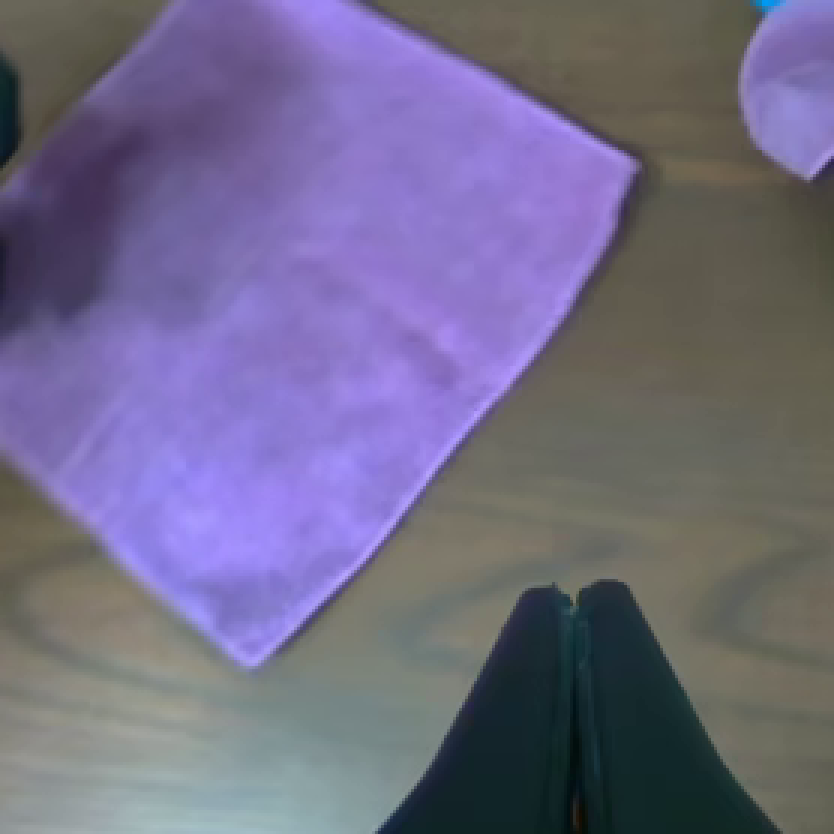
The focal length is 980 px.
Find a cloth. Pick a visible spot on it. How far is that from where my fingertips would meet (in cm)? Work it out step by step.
Where the fingertips would meet: pixel (559, 659), depth: about 9.5 cm
Cloth: pixel (307, 220), depth: about 51.2 cm
Forward = object depth - fingertip depth = 51.2 - 9.5 = 41.7 cm
Right of the fingertips: about -13.3 cm
Down from the fingertips: about -7.8 cm
Straight-line distance = sqrt(forward^2 + right^2 + down^2) = sqrt(41.7^2 + (-13.3)^2 + (-7.8)^2) = 44.5 cm
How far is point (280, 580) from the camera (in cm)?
44.1
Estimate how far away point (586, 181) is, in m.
0.51
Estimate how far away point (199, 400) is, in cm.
47.8
